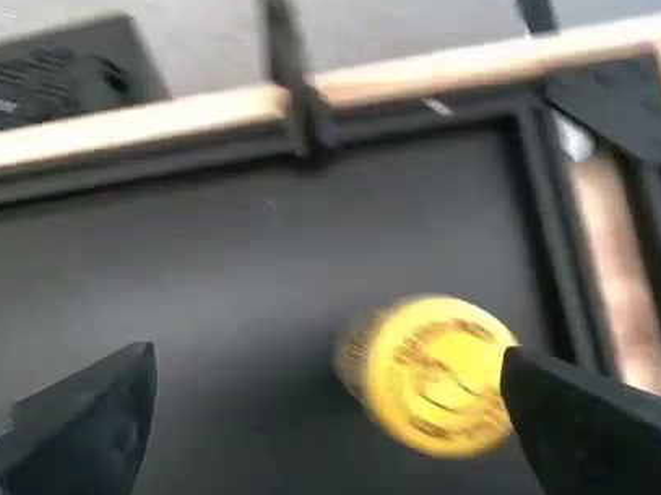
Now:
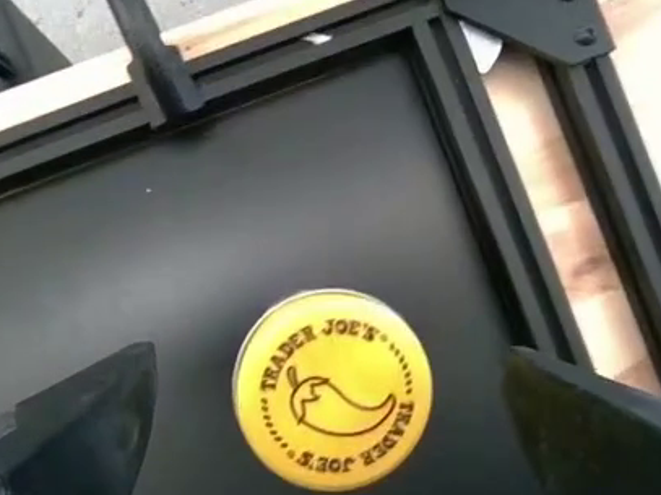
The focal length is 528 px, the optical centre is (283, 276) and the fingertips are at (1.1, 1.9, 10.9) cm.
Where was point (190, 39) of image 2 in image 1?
[335, 89]
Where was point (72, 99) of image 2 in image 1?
[224, 123]
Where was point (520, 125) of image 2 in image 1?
[594, 206]
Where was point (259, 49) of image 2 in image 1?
[389, 107]
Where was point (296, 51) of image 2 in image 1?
[420, 115]
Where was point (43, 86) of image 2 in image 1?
[195, 106]
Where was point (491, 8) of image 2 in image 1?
[586, 106]
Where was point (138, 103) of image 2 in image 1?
[284, 135]
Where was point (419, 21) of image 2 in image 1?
[525, 108]
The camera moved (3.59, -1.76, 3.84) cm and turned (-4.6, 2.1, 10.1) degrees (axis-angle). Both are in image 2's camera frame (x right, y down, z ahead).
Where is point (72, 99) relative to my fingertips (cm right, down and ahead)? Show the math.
Match in image 1: (224, 123)
Lens distortion: small
Corrected for the turn = (224, 123) rotated by (4.6, -2.1, -10.1) degrees = (172, 90)
Parallax in x = 172 - 72 = 100 px
Pixels from centre = 172 - 283 = -111 px
Depth = (focal length × move right - pixels from centre × move ahead) / parallax = (528 × 3.59 - (-111) × 3.84) / 100 = (1895.52 - (-426.24)) / 100 = 2321.76 / 100 = 23.2 cm
Right of the camera = (x - centre x) × depth / focal length = (72 - 283) × 23.2 / 528 = -9.3 cm
Down from the camera = (y - centre y) × depth / focal length = (99 - 276) × 23.2 / 528 = -7.8 cm
Offset = (right, down, depth) - fingertips = (-9.3, -7.8, 23.2) - (1.1, 1.9, 10.9) = (-10.4, -9.7, 12.3) cm
Is that point where the fingertips would close? no
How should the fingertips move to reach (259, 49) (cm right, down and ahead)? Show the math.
Match in image 1: (389, 107)
Lens distortion: small
Corrected for the turn = (389, 107) rotated by (4.6, -2.1, -10.1) degrees = (336, 45)
Parallax in x = 336 - 259 = 77 px
Pixels from centre = 336 - 283 = 53 px
Depth = (focal length × move right - pixels from centre × move ahead) / parallax = (528 × 3.59 - 53 × 3.84) / 77 = (1895.52 - 203.52) / 77 = 1692 / 77 = 22.0 cm
Right of the camera = (x - centre x) × depth / focal length = (259 - 283) × 22.0 / 528 = -1.0 cm
Down from the camera = (y - centre y) × depth / focal length = (49 - 276) × 22.0 / 528 = -9.5 cm
Offset = (right, down, depth) - fingertips = (-1.0, -9.5, 22.0) - (1.1, 1.9, 10.9) = (-2.1, -11.4, 11.1) cm
Is that point where the fingertips would close? no
